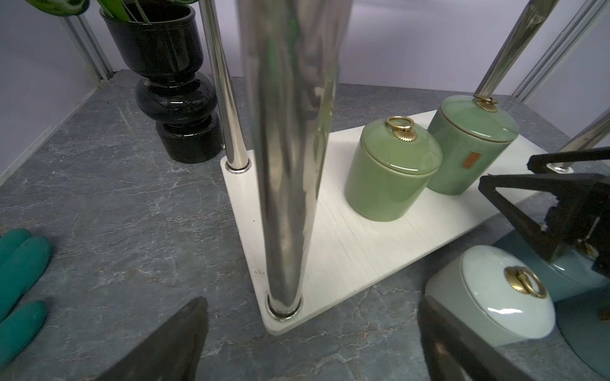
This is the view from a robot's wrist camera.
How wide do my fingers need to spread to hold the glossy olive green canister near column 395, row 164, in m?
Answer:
The breadth of the glossy olive green canister near column 395, row 164 is about 0.069 metres.
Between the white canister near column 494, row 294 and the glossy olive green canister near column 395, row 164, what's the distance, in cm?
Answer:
The real-world distance between the white canister near column 494, row 294 and the glossy olive green canister near column 395, row 164 is approximately 12.8 centimetres.
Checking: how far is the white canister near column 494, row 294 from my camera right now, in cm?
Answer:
From the viewpoint of this photo, the white canister near column 494, row 294 is 17.5 centimetres away.
